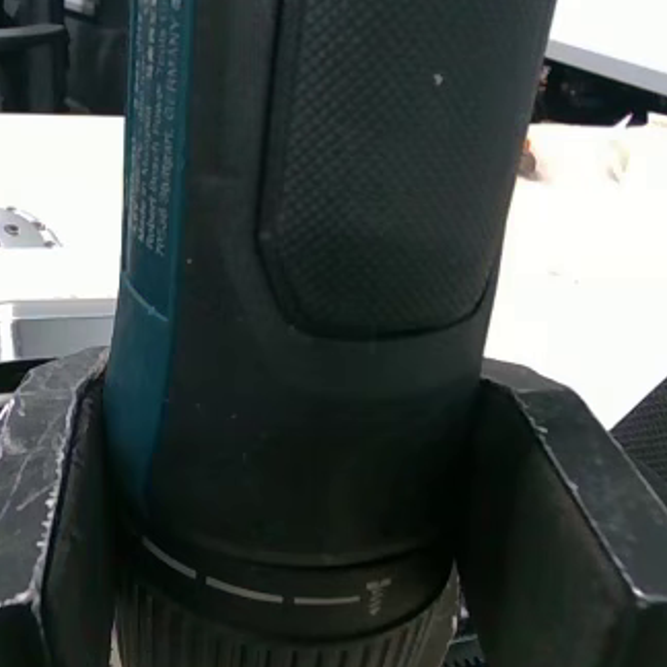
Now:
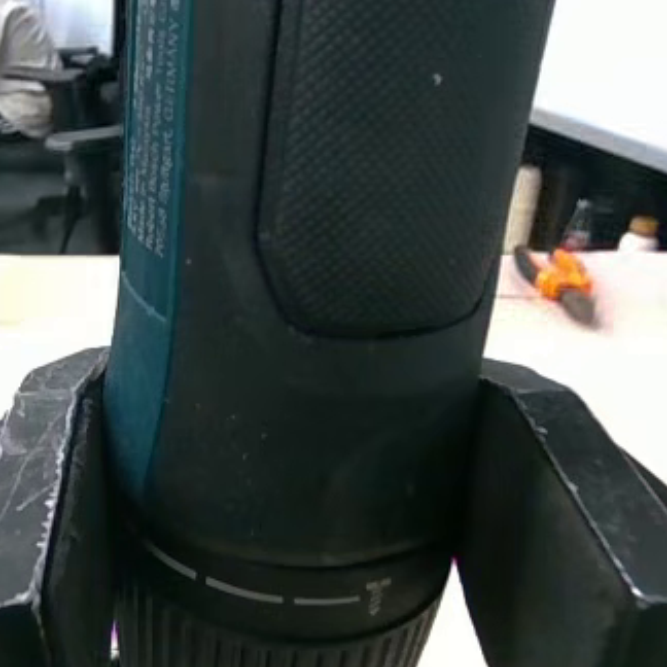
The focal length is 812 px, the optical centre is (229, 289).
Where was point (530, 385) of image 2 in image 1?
on the gripper
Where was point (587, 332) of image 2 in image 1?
[529, 181]
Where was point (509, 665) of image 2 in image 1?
on the gripper
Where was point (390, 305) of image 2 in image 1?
on the gripper
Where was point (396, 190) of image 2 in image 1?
on the gripper
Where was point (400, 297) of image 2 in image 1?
on the gripper
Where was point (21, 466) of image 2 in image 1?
on the gripper
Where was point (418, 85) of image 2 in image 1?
on the gripper
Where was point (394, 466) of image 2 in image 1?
on the gripper
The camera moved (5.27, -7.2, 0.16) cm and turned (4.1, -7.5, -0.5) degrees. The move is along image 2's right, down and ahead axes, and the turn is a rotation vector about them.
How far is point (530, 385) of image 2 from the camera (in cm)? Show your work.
Same point in image 1: it moves with the camera, so can't triangulate
Depth by eye ≈ 7.7 cm
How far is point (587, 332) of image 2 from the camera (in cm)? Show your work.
Same point in image 1: (529, 181)
Lens distortion: small
With the camera's turn undone = (529, 181) rotated by (-4.1, 7.5, 0.5) degrees = (655, 238)
Parallax in y = 238 - 332 = -94 px
Pixels from centre = 238 - 289 = -51 px
Depth = (focal length · move down - pixels from centre · move ahead) / parallax = (812 · (-7.2) - (-51) · 0.16) / (-94) = (-5846.4 - (-8.16)) / (-94) = -5838.24 / (-94) = 62.1 cm
